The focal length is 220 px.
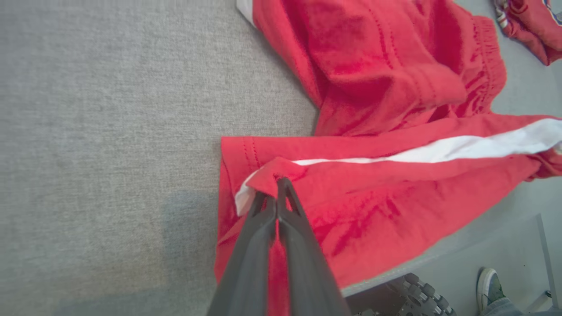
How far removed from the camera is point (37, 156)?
0.09m

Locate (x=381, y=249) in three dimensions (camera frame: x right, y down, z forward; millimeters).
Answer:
(58, 55, 124)

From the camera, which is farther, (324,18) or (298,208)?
(324,18)

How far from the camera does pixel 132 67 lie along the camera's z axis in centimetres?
11.0

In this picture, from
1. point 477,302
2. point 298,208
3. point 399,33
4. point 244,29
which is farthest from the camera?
point 477,302

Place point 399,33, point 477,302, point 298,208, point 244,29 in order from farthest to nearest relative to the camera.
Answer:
point 477,302 → point 244,29 → point 399,33 → point 298,208

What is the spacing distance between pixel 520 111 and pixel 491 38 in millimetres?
187

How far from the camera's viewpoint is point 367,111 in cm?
11.9

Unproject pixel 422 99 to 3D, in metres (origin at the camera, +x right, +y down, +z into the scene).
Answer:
(0.066, -0.025, 0.100)

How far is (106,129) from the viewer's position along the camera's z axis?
0.10 metres

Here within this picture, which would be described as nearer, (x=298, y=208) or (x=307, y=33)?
(x=298, y=208)

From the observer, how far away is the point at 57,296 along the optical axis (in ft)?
0.30

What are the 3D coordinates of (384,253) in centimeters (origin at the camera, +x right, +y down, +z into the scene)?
(6.0, 5.8, 12.4)

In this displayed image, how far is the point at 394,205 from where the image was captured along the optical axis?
136mm

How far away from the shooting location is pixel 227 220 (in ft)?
0.39

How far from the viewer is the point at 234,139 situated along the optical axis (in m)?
0.12

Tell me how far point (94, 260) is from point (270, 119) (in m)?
0.11

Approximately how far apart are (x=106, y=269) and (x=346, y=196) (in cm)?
12.8

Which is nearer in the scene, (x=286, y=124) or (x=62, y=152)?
(x=62, y=152)

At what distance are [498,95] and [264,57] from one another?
29.5 cm

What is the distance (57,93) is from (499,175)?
27.3cm

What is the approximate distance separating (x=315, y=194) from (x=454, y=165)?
0.10m

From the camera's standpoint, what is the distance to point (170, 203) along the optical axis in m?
0.11
